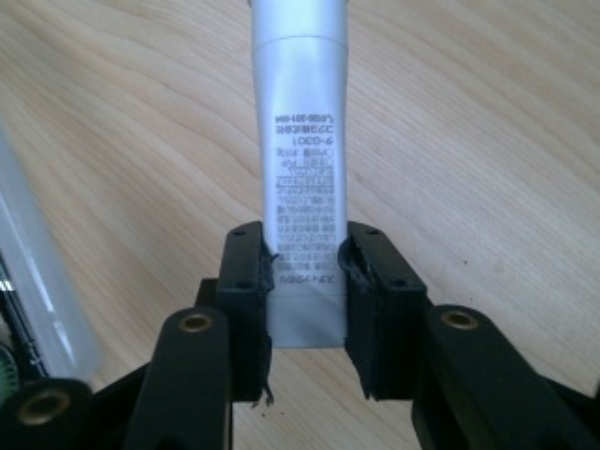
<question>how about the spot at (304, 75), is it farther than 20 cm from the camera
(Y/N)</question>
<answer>N</answer>
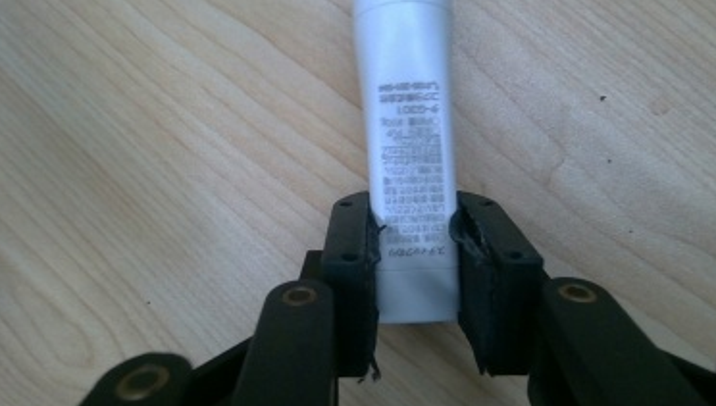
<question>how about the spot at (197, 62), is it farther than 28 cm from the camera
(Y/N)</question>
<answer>N</answer>
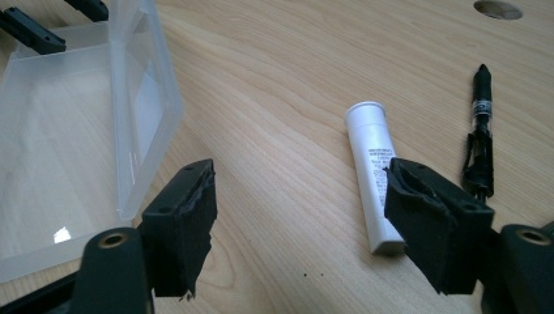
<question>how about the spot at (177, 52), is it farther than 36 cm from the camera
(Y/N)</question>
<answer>N</answer>
